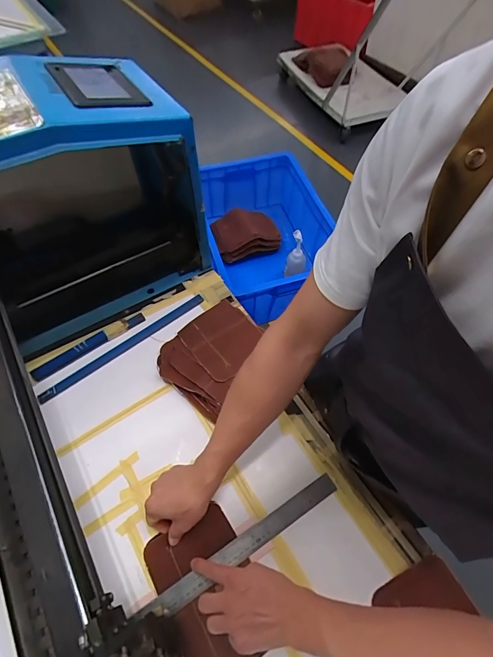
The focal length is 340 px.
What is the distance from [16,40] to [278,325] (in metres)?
1.598

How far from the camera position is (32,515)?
0.404 meters

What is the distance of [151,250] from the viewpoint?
688mm

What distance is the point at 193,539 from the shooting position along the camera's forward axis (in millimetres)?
518

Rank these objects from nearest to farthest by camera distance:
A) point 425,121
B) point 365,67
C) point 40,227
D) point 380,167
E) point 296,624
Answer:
point 425,121 → point 380,167 → point 296,624 → point 40,227 → point 365,67

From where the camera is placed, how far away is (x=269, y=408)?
0.442 metres

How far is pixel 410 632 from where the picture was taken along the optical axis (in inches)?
12.92

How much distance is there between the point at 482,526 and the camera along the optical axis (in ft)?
0.973

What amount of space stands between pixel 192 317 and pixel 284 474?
1.151 feet

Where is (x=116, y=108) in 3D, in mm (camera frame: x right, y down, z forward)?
(-178, -302, 472)

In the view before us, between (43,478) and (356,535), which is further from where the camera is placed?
(356,535)

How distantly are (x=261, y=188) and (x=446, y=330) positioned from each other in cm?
100.3

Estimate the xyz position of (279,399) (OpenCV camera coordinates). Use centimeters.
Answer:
(4.2, 9.2, 44.4)

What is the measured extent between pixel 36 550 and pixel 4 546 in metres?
0.078

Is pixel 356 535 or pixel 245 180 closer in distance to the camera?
pixel 356 535

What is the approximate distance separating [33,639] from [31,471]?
172mm

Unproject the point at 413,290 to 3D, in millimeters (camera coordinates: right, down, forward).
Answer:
(130, -29, 268)

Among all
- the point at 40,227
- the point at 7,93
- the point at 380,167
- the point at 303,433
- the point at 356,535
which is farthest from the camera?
the point at 40,227

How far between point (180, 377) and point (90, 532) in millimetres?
268

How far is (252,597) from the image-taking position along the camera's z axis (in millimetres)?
419

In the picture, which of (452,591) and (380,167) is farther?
(452,591)

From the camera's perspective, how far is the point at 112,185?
2.425 ft

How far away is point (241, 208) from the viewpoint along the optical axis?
115.0 centimetres
